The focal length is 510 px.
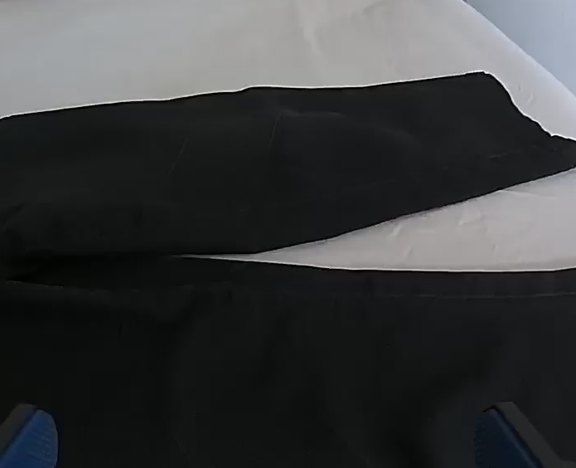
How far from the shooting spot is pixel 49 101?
20.04 inches

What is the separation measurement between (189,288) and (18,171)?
0.549ft

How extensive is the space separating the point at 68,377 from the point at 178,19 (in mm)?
593

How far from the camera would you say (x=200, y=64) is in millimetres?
573

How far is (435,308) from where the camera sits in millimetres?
292

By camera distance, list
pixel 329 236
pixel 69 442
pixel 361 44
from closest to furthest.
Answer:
1. pixel 69 442
2. pixel 329 236
3. pixel 361 44

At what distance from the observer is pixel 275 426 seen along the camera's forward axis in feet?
0.766

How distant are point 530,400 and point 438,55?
498 millimetres

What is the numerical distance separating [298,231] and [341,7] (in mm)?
542

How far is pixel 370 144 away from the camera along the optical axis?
41.2 cm

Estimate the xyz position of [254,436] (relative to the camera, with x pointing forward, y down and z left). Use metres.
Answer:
(0.229, 0.095, 0.015)

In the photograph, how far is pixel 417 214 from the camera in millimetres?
369

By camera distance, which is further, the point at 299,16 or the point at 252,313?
the point at 299,16

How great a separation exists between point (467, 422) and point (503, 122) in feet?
1.112

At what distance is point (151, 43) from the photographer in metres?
0.619

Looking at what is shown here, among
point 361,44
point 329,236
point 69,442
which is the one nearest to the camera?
point 69,442

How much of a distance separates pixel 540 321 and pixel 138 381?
0.236m

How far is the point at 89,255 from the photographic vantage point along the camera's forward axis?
30.1 centimetres

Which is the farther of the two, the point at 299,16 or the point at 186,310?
the point at 299,16

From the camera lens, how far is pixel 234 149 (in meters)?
0.390

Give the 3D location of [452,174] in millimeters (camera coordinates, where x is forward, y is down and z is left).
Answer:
(404, -49, -134)

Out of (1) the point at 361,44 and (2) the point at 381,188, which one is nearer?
(2) the point at 381,188

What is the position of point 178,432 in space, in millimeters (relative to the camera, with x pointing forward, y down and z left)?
(229, 95, 52)
